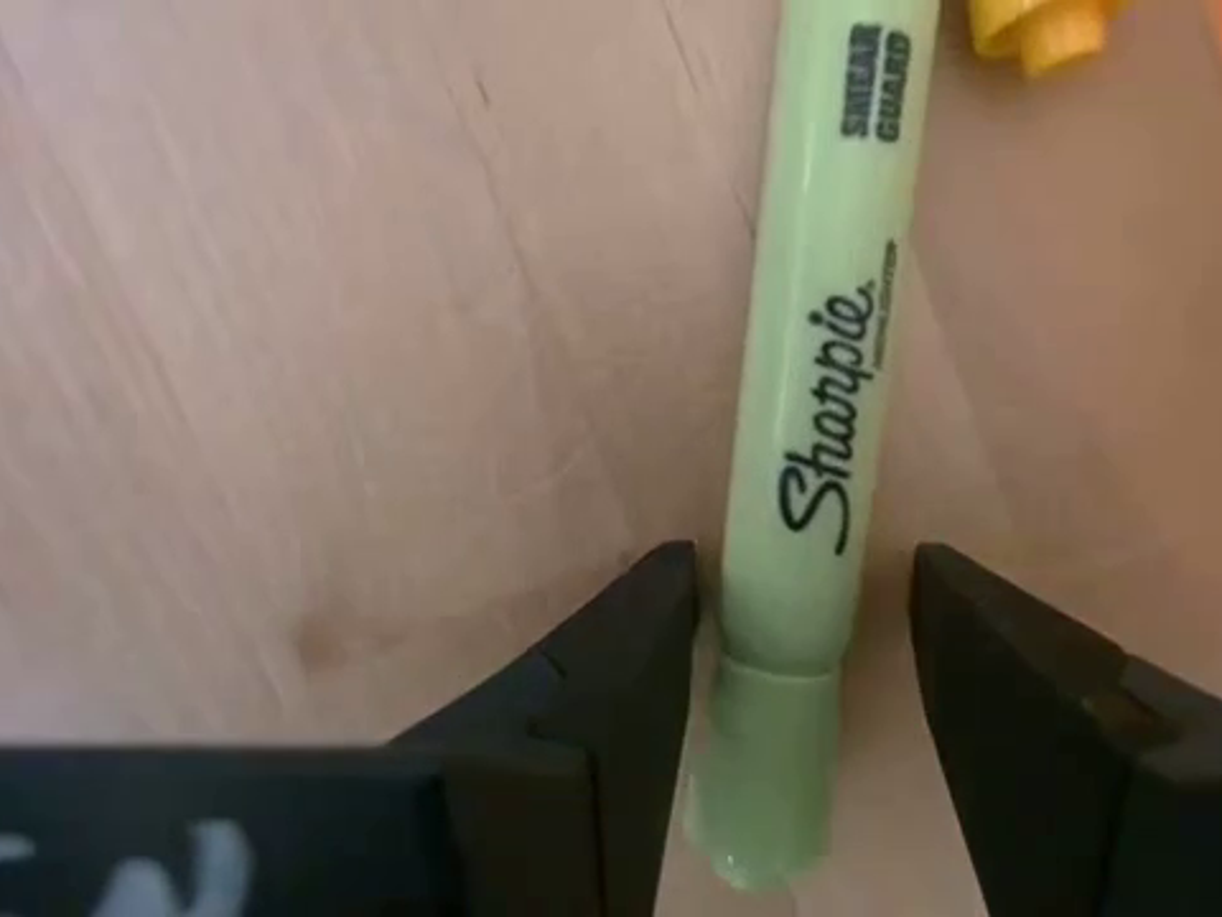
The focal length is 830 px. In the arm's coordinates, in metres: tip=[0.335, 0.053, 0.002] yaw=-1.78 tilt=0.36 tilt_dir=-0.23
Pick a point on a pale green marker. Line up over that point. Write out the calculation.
Pale green marker: pixel (859, 42)
Spot straight below the gripper: (814, 598)
Offset right in the image ≈ 0.002 m
Offset up in the image ≈ 0.064 m
Image right, in the arm's axes = (cos(yaw), sin(yaw)) = (cos(-1.78), sin(-1.78)) = (-0.208, -0.978)
Image up, in the arm's axes = (-sin(yaw), cos(yaw)) = (0.978, -0.208)
Move = offset right · image right + offset up · image up = 0.002 · (-0.208, -0.978) + 0.064 · (0.978, -0.208) = (0.062, -0.015) m
Target = tip + move = (0.335, 0.053) + (0.062, -0.015) = (0.397, 0.038) m
Length of the move = √(0.062² + (-0.015)²) = 0.064 m
Already lined up (within 0.02 m)? 0.064 ≥ 0.02, so no
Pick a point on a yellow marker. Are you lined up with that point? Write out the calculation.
Yellow marker: pixel (1045, 39)
Spot straight below the gripper: (814, 598)
Offset right in the image ≈ 0.025 m
Offset up in the image ≈ 0.067 m
Image right, in the arm's axes = (cos(yaw), sin(yaw)) = (cos(-1.78), sin(-1.78)) = (-0.208, -0.978)
Image up, in the arm's axes = (-sin(yaw), cos(yaw)) = (0.978, -0.208)
Move = offset right · image right + offset up · image up = 0.025 · (-0.208, -0.978) + 0.067 · (0.978, -0.208) = (0.060, -0.038) m
Target = tip + move = (0.335, 0.053) + (0.060, -0.038) = (0.395, 0.015) m
Length of the move = √(0.060² + (-0.038)²) = 0.071 m
Lined up (within 0.02 m)? 0.071 ≥ 0.02, so no
